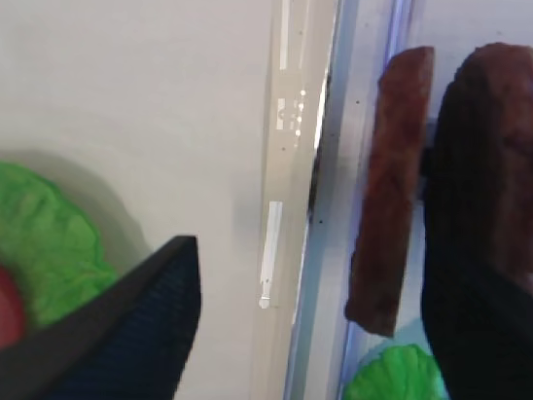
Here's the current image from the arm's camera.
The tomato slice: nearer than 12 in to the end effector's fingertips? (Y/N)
Y
